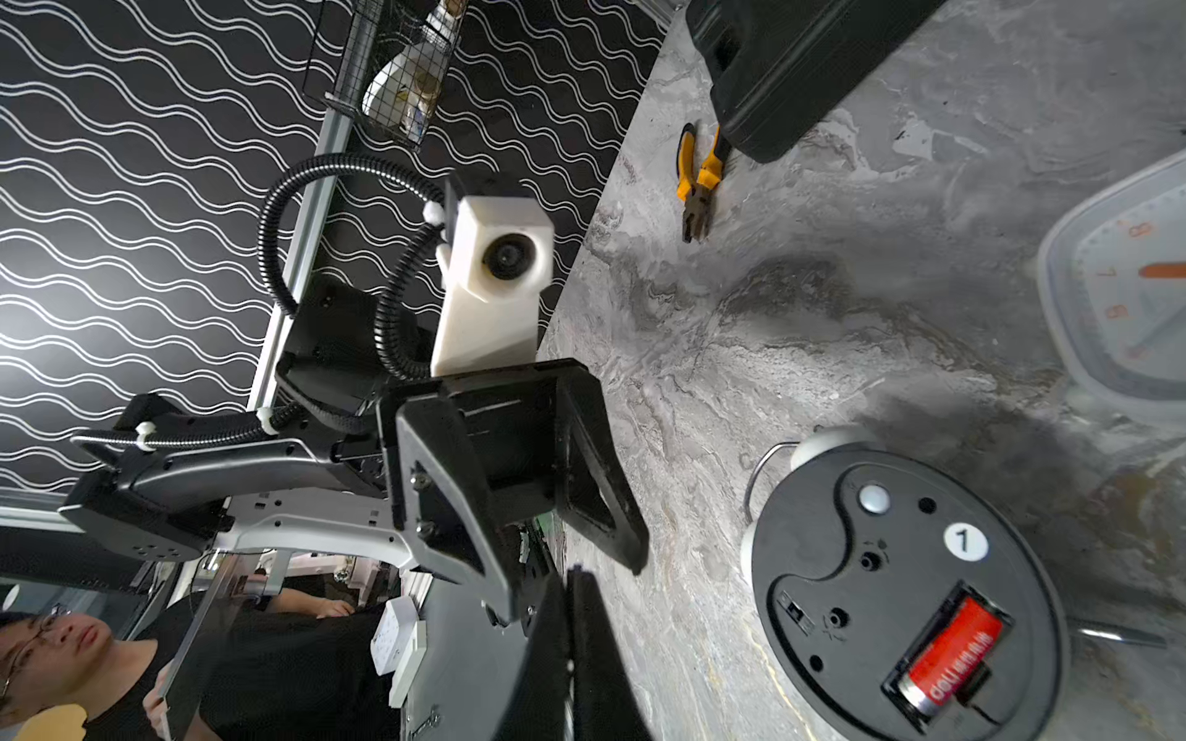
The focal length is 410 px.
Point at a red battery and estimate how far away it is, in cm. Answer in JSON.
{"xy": [949, 659], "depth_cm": 16.1}
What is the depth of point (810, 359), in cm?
29.7
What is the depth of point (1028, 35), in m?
0.236
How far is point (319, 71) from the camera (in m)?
0.571
